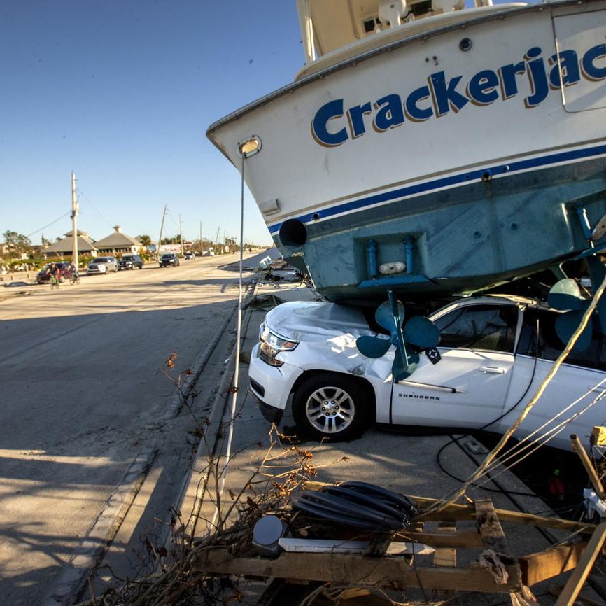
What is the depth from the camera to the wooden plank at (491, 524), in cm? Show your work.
Edge pixels: (484, 499), (502, 556)
Actual size parallel to the image plane ~ 27.1 cm
Size in the image = sqrt((502 - 484)**2 + (556 - 499)**2) = 60 px
Focal length ~ 420 px
Distance = focal length * actual size / size in the image = 420 * 27.1 / 60 = 189.7 cm
